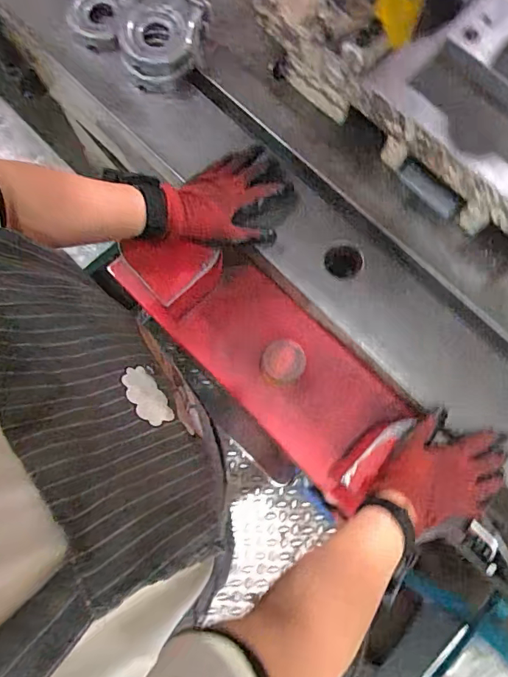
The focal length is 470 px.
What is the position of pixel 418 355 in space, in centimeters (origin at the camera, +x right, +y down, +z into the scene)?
(21.2, 2.2, 61.0)

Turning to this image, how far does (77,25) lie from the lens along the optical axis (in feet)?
2.257

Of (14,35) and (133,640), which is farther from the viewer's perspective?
(14,35)

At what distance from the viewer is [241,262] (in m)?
0.631

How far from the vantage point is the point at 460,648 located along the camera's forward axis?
2.779 feet

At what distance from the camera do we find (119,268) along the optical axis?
22.56 inches

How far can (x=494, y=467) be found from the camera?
526 mm

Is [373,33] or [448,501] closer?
[448,501]

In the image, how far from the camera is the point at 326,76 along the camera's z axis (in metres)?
0.625

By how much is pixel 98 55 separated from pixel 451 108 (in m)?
0.506

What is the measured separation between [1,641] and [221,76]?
725mm

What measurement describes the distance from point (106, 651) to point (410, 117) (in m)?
0.594

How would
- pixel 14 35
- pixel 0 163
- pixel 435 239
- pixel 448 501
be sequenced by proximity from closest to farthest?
pixel 0 163 < pixel 448 501 < pixel 435 239 < pixel 14 35

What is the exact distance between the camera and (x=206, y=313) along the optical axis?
0.653 meters

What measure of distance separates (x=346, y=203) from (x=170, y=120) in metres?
0.279

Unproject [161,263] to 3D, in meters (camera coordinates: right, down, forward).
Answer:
(-0.113, -0.091, 0.573)

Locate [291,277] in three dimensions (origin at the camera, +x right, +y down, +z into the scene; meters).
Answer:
(0.050, -0.082, 0.630)

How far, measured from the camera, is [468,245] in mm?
639

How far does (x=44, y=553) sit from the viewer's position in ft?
0.666

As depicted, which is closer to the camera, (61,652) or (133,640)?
(61,652)

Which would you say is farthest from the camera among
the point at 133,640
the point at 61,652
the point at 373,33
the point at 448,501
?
the point at 373,33

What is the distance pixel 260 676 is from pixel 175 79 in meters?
0.707

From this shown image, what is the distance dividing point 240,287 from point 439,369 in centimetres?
28.2
